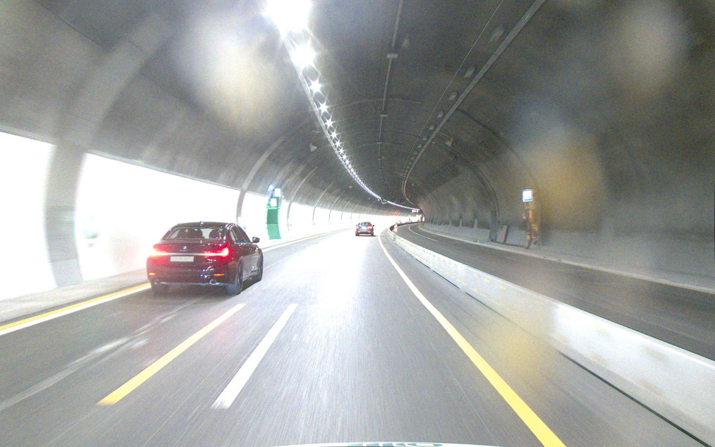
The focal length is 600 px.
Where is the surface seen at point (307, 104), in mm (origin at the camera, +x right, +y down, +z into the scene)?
(-2819, -5539, 30272)

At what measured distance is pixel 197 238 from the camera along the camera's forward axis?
11.0 metres

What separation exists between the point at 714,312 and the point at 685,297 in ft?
7.51

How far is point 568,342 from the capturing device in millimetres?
7016

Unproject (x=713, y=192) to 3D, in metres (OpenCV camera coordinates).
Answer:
(9.83, -0.73, 16.86)

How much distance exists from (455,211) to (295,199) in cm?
2018

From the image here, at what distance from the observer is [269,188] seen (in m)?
41.4

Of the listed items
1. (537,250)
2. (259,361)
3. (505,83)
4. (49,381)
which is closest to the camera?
(49,381)

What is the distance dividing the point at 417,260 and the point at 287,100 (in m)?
9.46

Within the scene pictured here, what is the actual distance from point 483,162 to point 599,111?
65.2 ft

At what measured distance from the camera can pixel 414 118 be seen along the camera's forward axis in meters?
39.5

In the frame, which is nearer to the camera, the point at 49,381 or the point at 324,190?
the point at 49,381

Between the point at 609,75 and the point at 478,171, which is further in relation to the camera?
the point at 478,171

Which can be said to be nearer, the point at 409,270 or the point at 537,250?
the point at 409,270

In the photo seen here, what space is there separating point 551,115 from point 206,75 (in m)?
14.2

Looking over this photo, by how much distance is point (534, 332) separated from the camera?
27.4 feet

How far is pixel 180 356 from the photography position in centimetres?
674

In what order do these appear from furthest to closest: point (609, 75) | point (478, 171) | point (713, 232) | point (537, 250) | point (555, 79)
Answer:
point (478, 171) → point (537, 250) → point (555, 79) → point (609, 75) → point (713, 232)

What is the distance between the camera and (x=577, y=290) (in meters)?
13.9

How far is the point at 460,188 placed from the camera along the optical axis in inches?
2280

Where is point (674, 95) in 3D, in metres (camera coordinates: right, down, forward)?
(8.61, -3.28, 16.60)

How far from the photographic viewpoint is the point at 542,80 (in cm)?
2258

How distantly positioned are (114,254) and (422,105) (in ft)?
73.3
